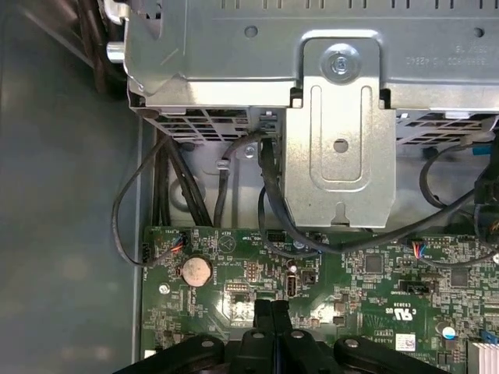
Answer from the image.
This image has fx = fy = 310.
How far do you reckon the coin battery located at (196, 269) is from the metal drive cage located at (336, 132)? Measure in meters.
roughly 0.13m
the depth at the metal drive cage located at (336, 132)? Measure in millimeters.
roughly 136mm
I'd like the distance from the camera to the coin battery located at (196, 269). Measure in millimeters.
roughly 213mm
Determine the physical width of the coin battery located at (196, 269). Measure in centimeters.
roughly 2cm
